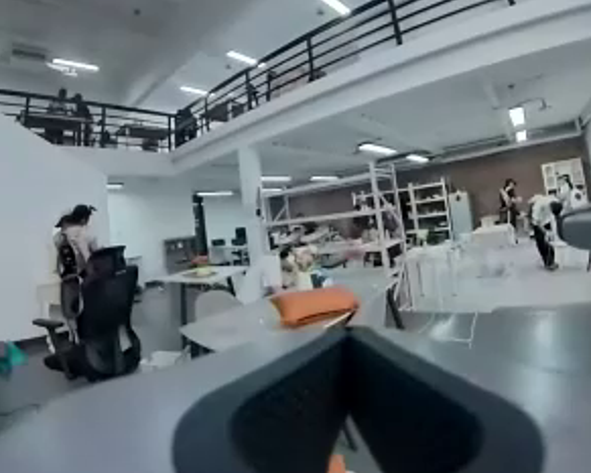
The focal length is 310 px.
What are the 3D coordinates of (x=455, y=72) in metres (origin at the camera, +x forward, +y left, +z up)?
(2.375, -1.514, 1.554)

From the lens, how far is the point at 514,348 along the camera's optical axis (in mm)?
1920

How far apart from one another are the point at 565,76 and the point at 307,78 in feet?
12.198

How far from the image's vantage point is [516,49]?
1.957 meters

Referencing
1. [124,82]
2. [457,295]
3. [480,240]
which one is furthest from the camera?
[124,82]

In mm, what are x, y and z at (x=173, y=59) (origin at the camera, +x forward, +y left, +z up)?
(5994, 2847, 3780)

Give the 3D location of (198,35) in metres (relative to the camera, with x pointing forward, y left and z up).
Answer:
(5.296, 2.108, 3.917)

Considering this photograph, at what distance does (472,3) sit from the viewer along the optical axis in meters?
2.299

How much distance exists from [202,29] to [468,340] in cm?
661.2

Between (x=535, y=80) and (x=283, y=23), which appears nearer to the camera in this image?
(x=535, y=80)

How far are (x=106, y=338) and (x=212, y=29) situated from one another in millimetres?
5560

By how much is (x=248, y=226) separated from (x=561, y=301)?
428.2 cm

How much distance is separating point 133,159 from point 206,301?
466.0 centimetres

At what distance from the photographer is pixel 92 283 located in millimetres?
1708

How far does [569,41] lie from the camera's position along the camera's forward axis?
1632 millimetres

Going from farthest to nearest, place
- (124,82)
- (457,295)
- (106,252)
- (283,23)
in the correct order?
(124,82)
(283,23)
(457,295)
(106,252)

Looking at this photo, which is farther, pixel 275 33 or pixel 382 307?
pixel 275 33

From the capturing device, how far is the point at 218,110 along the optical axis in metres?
5.485

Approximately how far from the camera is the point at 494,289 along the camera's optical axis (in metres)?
3.904

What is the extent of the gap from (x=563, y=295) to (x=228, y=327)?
149.61 inches

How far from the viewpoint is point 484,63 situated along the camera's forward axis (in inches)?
86.18

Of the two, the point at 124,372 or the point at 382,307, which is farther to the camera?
the point at 124,372

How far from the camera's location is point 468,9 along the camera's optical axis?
7.515ft
